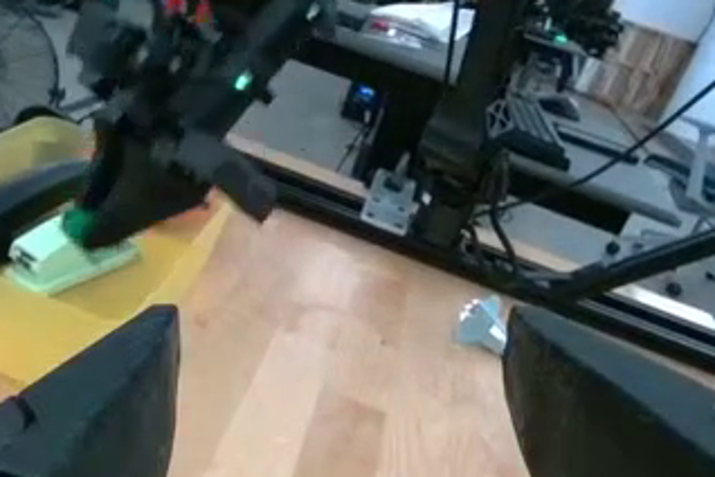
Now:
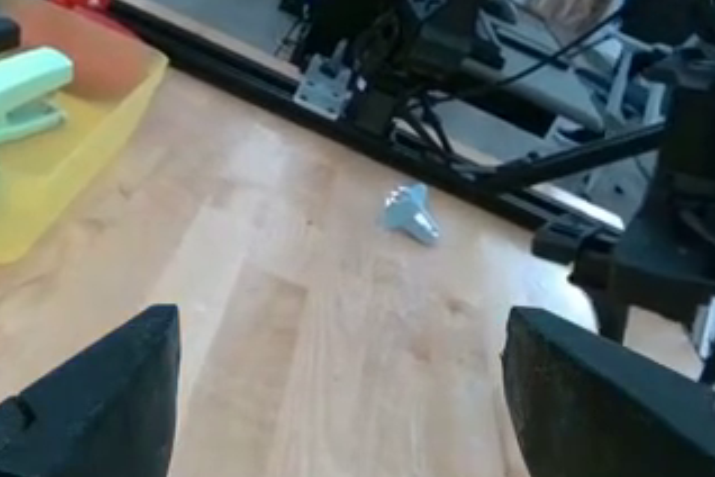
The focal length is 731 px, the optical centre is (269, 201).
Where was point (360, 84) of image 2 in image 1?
[425, 197]
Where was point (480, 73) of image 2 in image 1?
[546, 175]
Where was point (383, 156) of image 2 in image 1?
[456, 269]
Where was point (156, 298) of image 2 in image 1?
[235, 431]
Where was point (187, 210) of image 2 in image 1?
[262, 337]
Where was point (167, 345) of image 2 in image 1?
on the gripper
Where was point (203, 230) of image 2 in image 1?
[278, 357]
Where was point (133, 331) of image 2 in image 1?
on the gripper
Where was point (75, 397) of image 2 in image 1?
on the gripper
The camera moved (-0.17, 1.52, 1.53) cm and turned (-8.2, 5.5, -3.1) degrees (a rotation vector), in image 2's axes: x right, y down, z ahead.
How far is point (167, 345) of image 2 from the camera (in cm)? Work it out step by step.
Same point in image 1: it moves with the camera, so can't triangulate
Estimated depth ≈ 9.5 cm
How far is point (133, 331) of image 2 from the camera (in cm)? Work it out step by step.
Same point in image 1: it moves with the camera, so can't triangulate
Estimated depth ≈ 9.6 cm
